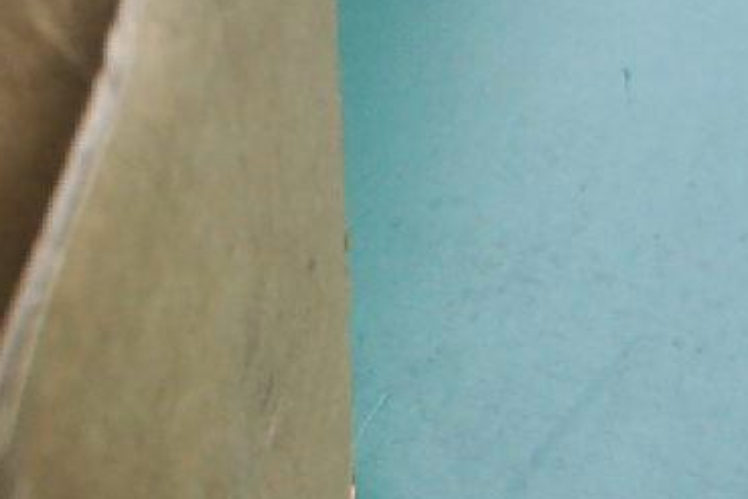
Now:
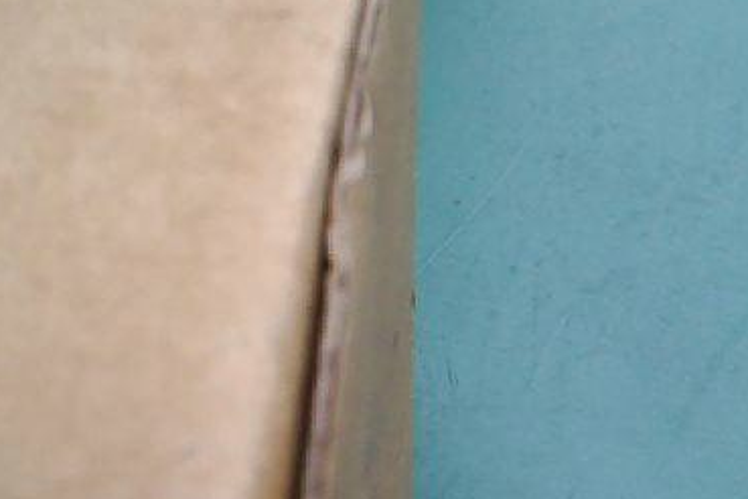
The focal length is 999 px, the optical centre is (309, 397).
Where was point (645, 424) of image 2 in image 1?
out of view
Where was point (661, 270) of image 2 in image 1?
[490, 353]
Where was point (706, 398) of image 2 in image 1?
[526, 497]
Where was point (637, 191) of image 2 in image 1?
[473, 267]
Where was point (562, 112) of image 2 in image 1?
[402, 179]
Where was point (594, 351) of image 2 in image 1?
[411, 437]
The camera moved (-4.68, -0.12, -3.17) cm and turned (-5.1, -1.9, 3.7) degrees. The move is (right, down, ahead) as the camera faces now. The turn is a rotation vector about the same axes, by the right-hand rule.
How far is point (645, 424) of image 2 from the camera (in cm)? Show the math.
In image 1: out of view, so can't triangulate
Depth ~ 27.5 cm
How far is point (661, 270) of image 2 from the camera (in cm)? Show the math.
In image 1: (490, 353)
Lens distortion: small
Corrected for the turn = (490, 353) rotated by (5.1, 1.9, -3.7) degrees = (520, 250)
Parallax in x = 520 - 661 = -141 px
Pixels from centre = 520 - 309 = 211 px
Depth = (focal length * move right - pixels from centre * move ahead) / parallax = (999 * (-4.68) - 211 * (-3.17)) / (-141) = (-4675.32 - (-668.87)) / (-141) = -4006.45 / (-141) = 28.4 cm
